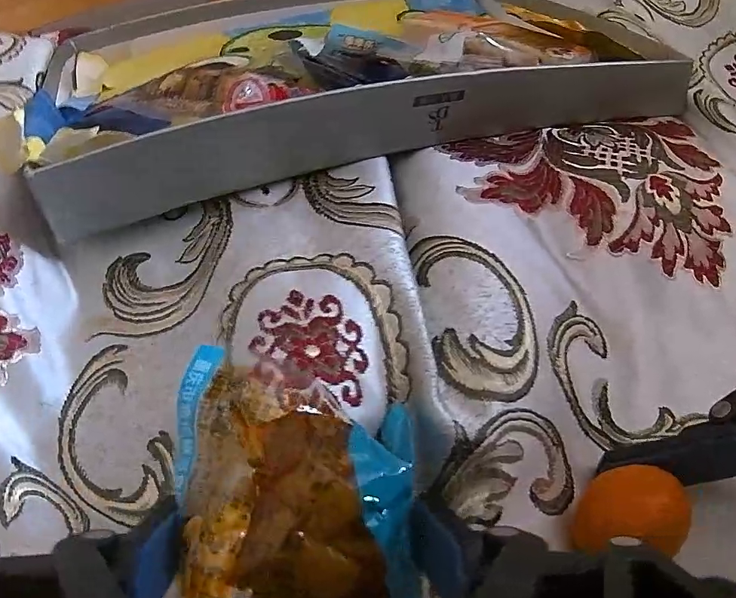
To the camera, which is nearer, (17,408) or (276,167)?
(17,408)

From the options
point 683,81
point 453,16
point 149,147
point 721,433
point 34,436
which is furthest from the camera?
point 453,16

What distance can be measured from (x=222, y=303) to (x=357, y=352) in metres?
0.063

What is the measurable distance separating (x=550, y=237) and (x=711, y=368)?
8.3 cm

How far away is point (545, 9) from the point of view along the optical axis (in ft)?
1.239

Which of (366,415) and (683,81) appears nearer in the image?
(366,415)

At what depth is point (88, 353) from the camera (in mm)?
189

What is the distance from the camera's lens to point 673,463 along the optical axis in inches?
5.76

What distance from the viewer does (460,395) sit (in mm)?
162

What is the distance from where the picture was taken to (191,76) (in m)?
0.239

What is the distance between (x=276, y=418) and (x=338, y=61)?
201mm

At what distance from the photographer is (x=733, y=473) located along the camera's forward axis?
13.4 cm

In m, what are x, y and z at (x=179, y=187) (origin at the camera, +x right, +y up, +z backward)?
(-0.073, 0.046, -0.210)

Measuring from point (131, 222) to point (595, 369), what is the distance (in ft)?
0.608

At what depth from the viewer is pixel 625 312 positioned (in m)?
0.200

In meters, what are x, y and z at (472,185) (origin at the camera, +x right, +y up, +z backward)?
(0.043, 0.047, -0.223)

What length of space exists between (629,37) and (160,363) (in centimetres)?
34.1

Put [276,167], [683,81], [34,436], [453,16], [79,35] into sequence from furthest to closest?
[79,35] → [453,16] → [683,81] → [276,167] → [34,436]

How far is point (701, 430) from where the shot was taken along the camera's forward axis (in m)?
0.145

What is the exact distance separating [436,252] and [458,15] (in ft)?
0.688

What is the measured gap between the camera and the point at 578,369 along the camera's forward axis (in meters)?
0.181

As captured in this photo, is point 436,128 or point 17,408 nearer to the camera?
point 17,408

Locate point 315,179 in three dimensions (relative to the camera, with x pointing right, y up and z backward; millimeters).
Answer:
(-21, 51, -235)
